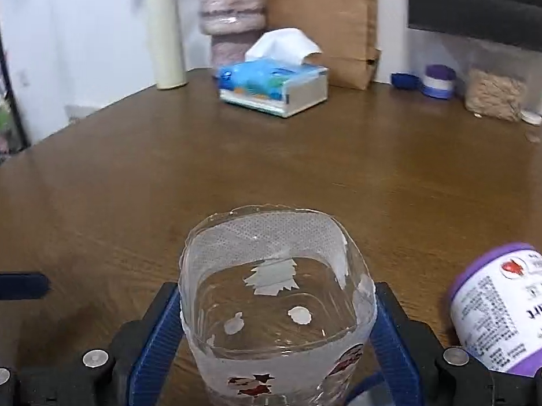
What length does the tissue box at pixel column 266, row 84 have?
Looks like 165 mm.
Give me the range from the camera to the tissue box at pixel column 266, row 84.
That's 461 mm.
